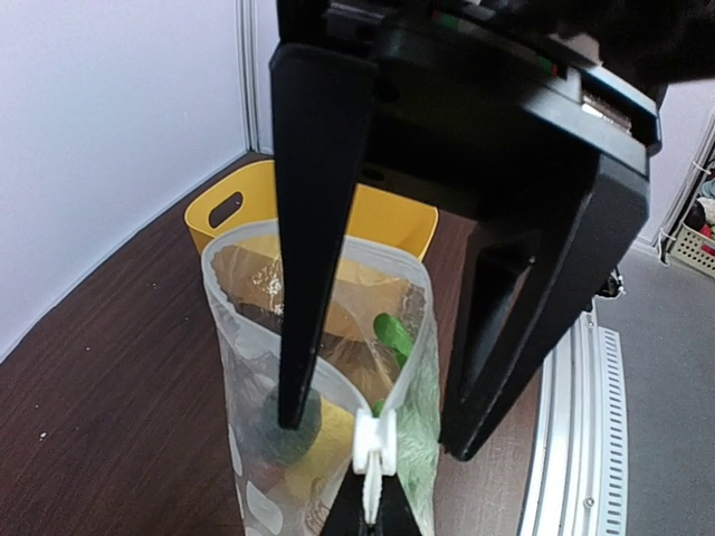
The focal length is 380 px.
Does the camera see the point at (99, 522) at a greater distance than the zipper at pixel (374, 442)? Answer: Yes
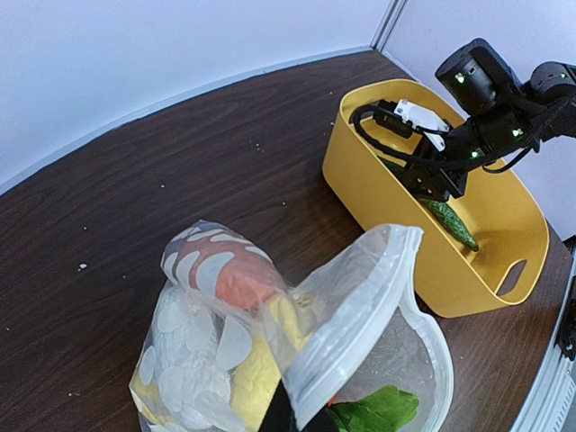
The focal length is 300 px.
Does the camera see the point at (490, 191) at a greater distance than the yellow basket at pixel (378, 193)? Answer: Yes
